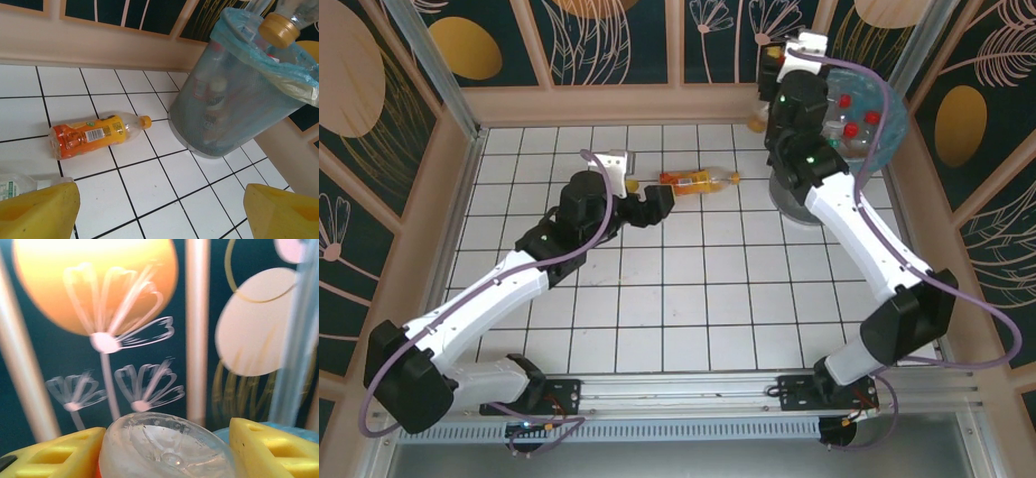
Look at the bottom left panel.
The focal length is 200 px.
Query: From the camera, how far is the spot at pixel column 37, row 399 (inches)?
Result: 15.8 inches
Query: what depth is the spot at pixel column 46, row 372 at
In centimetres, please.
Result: 38.6 centimetres
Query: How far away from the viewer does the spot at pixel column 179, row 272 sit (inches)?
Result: 14.6 inches
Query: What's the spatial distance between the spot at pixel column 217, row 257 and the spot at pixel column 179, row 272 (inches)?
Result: 3.2 inches
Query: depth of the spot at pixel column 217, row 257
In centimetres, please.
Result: 37.7 centimetres
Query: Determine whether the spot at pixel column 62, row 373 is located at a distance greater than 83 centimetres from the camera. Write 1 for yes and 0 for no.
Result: 0
